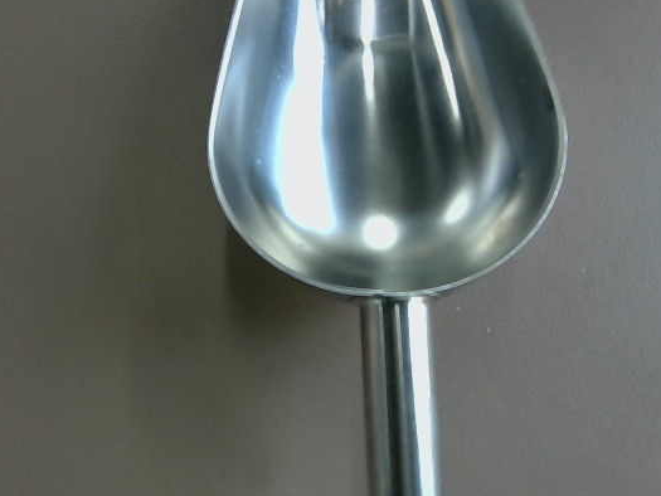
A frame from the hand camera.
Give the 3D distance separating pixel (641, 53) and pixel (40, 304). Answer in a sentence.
That's roughly 22.3 cm.

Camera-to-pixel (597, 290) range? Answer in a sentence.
Pixel (597, 290) sits about 19.0 cm away.

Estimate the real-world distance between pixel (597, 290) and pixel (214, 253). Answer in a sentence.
It comes to 12.8 cm.

